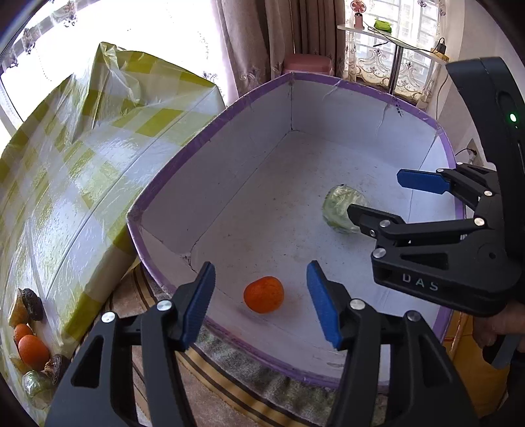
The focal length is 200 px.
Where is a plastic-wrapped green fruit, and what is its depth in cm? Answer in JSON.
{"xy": [341, 210], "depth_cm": 20.9}
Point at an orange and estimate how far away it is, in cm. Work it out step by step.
Pixel: (263, 294)
Edges: (246, 305), (283, 286)
Size in the image = sqrt((283 - 246)^2 + (305 - 286)^2) = 42 px
True size: about 4.0 cm
Depth = focal length * true size / size in the image = 200 * 4.0 / 42 = 19.0 cm
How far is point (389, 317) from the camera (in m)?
0.07
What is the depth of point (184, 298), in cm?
8.1
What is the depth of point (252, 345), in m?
0.10
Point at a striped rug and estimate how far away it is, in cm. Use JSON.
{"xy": [230, 387], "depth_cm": 8.6}
